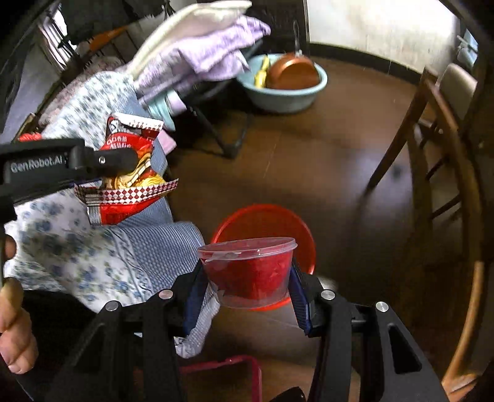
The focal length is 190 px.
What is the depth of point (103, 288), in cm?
15.2
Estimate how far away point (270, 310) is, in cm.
46.7
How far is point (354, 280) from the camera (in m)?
0.448
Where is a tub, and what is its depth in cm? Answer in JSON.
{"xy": [250, 272], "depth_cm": 9.1}
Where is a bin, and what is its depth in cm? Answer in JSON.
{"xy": [265, 223], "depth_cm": 43.1}
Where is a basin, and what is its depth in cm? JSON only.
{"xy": [287, 93], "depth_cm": 57.2}
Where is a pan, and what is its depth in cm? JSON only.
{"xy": [292, 73], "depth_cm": 55.5}
